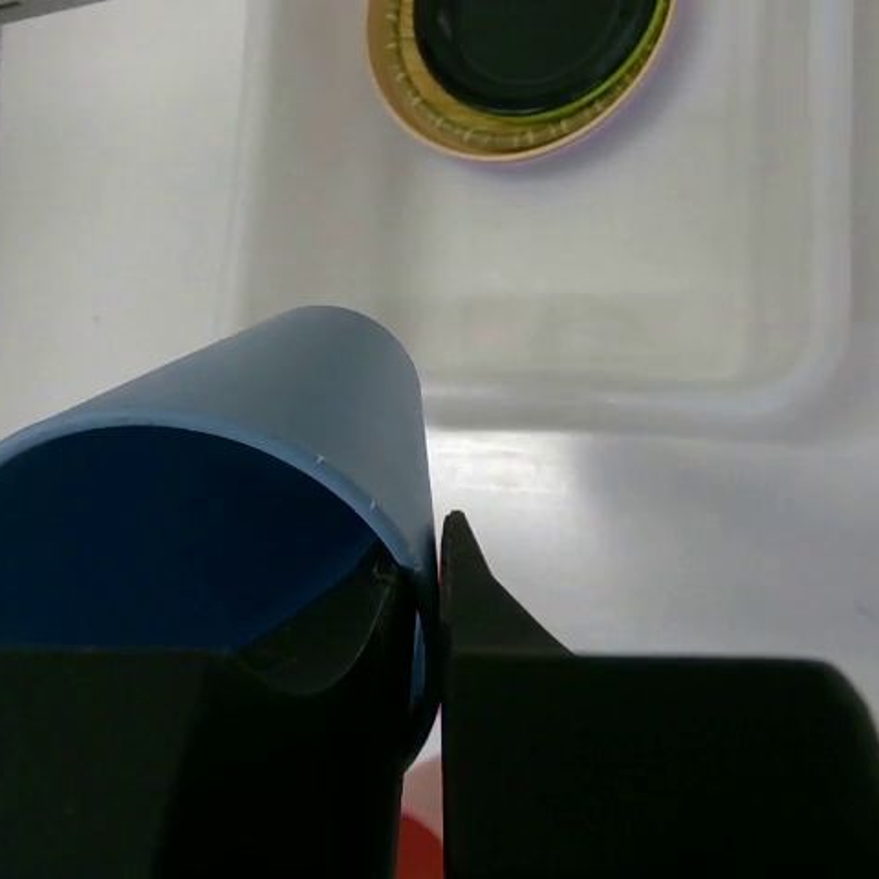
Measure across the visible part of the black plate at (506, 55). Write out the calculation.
Actual size ≈ 12.9 cm
Edge pixels: (423, 57), (629, 57)
Apparent size = 629 − 423 = 206 px
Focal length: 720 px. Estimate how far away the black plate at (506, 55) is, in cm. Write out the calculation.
Depth = focal length × actual size / apparent size = 720 × 12.9 / 206 = 45.1 cm
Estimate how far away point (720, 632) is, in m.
0.411
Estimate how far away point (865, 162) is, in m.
0.401
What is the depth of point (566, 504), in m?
0.448
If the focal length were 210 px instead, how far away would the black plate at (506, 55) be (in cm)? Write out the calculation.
Depth = focal length × actual size / apparent size = 210 × 12.9 / 206 = 13.2 cm
